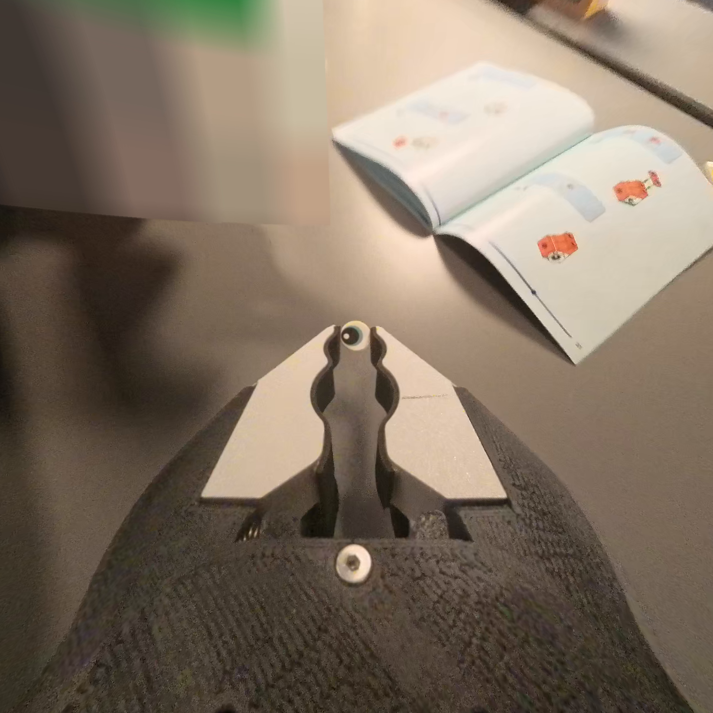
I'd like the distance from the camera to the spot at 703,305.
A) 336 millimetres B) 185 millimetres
B
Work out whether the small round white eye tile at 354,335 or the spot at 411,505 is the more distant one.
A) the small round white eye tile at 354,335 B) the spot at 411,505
A
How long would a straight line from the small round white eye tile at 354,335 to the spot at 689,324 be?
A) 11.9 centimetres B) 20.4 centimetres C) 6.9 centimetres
B
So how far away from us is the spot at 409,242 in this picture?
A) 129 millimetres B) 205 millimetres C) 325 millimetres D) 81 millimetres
B
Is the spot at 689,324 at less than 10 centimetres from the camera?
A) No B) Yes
A
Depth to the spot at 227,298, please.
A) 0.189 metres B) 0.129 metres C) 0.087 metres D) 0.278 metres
A
